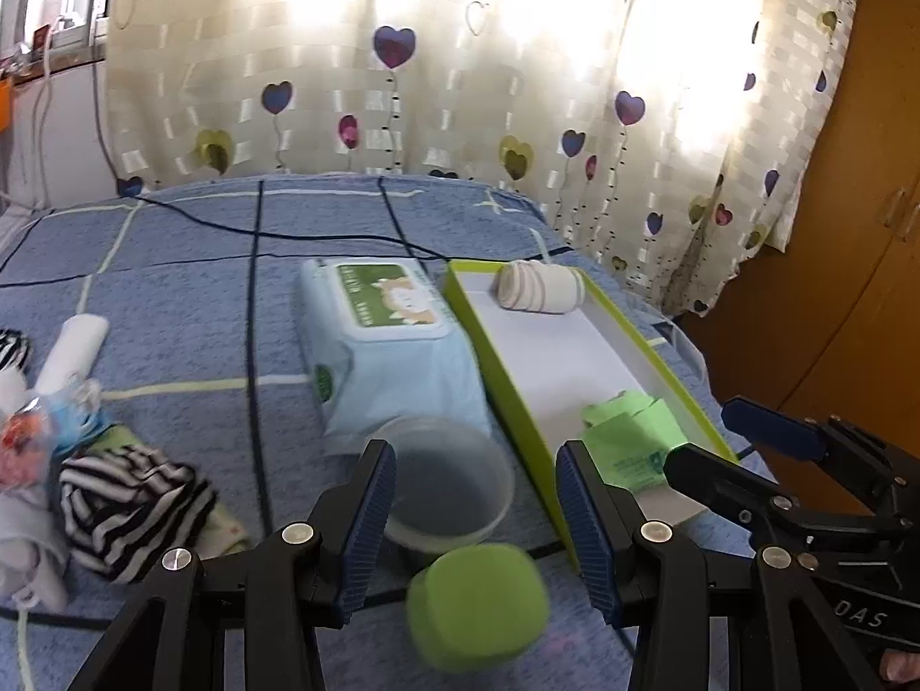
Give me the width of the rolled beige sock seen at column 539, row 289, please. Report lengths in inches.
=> Around 2 in, I'd say.
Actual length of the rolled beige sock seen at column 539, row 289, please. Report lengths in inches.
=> My estimate is 3 in.
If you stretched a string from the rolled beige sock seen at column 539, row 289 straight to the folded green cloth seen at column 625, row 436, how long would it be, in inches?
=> It's about 6 in.
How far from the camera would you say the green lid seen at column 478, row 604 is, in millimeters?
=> Close to 139 mm.
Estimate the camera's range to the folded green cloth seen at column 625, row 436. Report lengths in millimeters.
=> 288 mm or so.
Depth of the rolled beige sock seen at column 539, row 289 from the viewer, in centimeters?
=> Roughly 38 cm.
